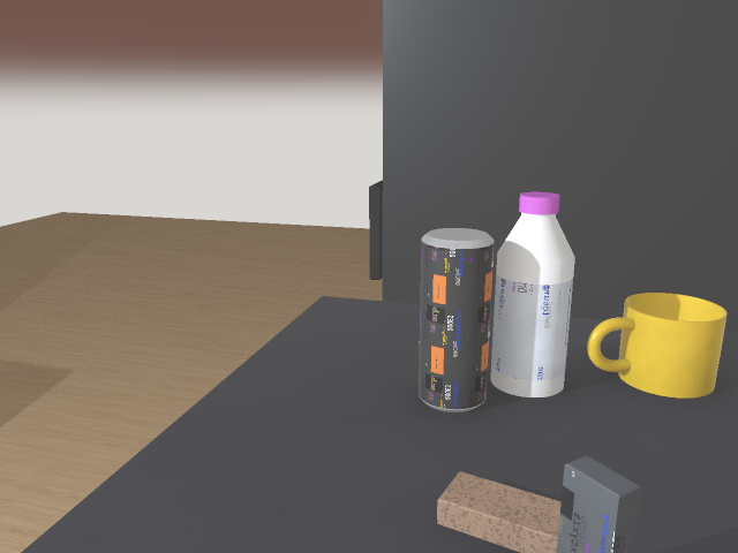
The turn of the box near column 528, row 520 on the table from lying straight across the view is 30 deg.
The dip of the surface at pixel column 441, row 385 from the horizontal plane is 90 deg.
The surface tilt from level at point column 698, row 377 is 89 deg.
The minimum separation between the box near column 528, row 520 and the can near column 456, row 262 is 100 millimeters.
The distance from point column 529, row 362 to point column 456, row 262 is 114 millimeters.
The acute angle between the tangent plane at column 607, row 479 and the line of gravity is 89 deg.
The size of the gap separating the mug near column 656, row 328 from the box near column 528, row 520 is 189 millimeters.
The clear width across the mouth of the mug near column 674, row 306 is 73 millimeters.
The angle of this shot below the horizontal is 16 deg.
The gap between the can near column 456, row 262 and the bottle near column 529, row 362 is 18 millimeters.
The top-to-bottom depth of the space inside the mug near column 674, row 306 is 59 millimeters.
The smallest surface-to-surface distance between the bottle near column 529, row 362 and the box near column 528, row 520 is 146 millimeters.
